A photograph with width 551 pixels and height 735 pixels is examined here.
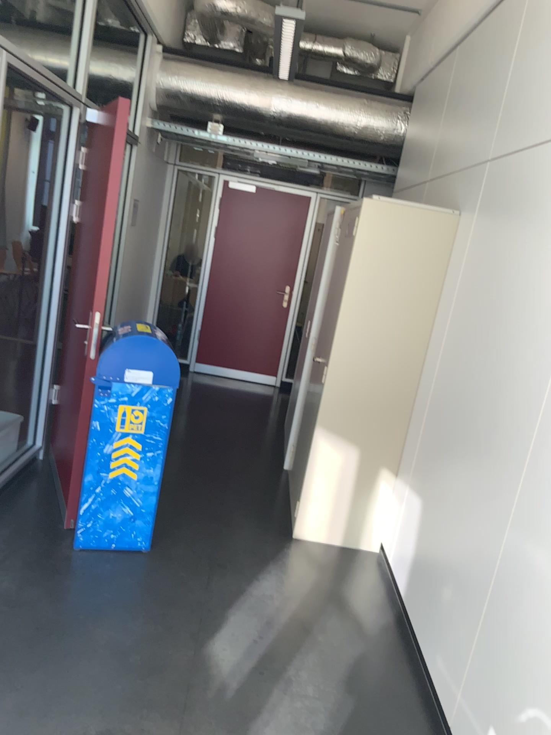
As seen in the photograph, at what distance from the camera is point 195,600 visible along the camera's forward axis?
2738 mm

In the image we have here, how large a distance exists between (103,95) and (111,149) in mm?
320

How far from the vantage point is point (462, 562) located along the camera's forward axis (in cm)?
229

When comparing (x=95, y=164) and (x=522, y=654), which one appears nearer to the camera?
(x=522, y=654)

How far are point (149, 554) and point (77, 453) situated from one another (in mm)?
617

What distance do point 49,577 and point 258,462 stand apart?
2.04 meters

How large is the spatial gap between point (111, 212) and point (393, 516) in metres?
2.10

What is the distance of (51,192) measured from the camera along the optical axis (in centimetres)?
350

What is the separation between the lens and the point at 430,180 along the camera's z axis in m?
3.92

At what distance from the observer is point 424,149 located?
4.18m

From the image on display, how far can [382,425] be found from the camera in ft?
11.1

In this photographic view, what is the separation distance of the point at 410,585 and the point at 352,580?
0.42 metres

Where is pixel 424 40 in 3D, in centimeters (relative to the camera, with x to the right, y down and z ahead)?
(108, -238, 451)

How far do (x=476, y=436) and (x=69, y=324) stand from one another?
218 cm

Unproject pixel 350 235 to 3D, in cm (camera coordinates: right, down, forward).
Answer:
(47, -84, 397)

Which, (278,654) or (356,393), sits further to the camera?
(356,393)

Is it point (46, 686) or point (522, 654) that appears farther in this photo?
point (46, 686)

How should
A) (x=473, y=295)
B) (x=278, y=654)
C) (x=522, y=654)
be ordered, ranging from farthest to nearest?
(x=473, y=295) → (x=278, y=654) → (x=522, y=654)

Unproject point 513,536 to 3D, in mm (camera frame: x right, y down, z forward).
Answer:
(740, 535, 1921)

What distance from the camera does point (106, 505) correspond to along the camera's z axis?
116 inches

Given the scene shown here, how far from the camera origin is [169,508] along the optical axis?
11.8ft

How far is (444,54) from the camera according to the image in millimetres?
3965

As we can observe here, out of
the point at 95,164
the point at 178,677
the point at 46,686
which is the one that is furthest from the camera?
the point at 95,164
